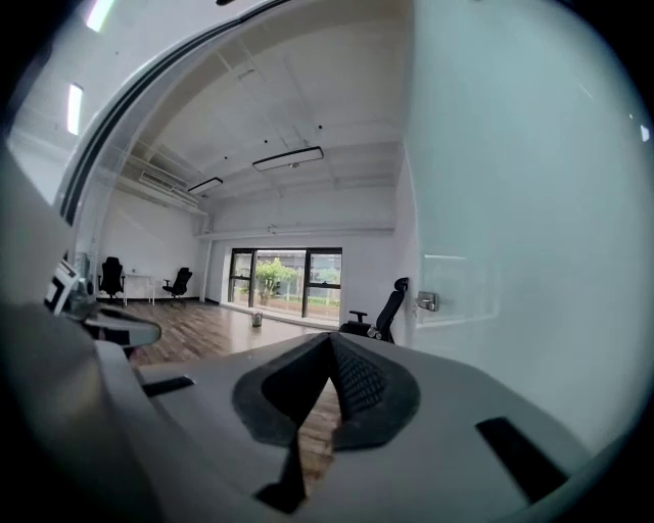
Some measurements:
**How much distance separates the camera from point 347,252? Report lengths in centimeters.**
It's about 334.2cm away.

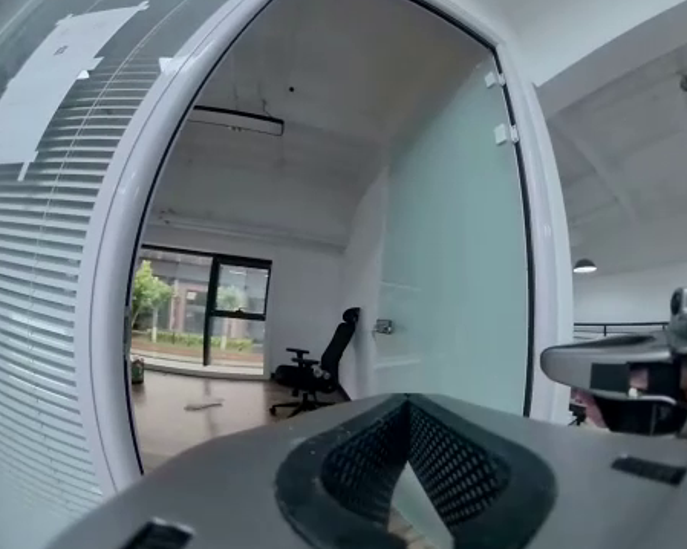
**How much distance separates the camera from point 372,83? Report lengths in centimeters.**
It's about 209.9cm away.

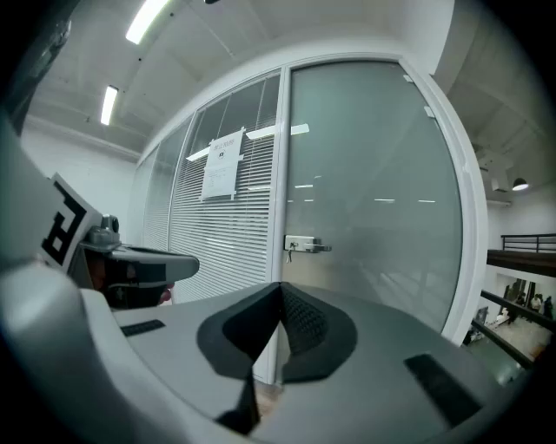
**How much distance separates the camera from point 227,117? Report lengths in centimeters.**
It's about 83.3cm away.

